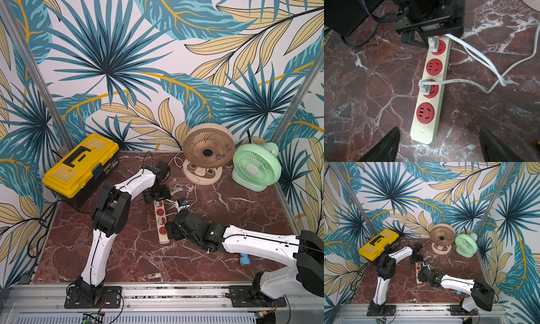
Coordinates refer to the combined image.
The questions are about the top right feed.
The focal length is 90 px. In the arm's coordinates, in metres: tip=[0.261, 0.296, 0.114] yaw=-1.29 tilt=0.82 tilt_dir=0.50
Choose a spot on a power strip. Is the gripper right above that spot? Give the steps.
Power strip: at (424, 134)
Going straight down, the gripper lands at: (450, 123)
Gap right in the image ≈ -0.047 m
Gap up in the image ≈ -0.018 m
Image right, in the arm's axes = (cos(yaw), sin(yaw)) = (cos(-1.29), sin(-1.29)) = (0.277, -0.961)
Image up, in the arm's axes = (-sin(yaw), cos(yaw)) = (0.961, 0.277)
Move = gap right * image right + gap up * image up = -0.047 * (0.277, -0.961) + (-0.018) * (0.961, 0.277) = (-0.030, 0.040) m
New position = tip + move = (0.261, 0.296) + (-0.030, 0.040) = (0.231, 0.336) m
Length of the move = sqrt((-0.030)^2 + 0.040^2) = 0.050 m
Lined up (within 0.02 m)? 0.050 >= 0.02, so no
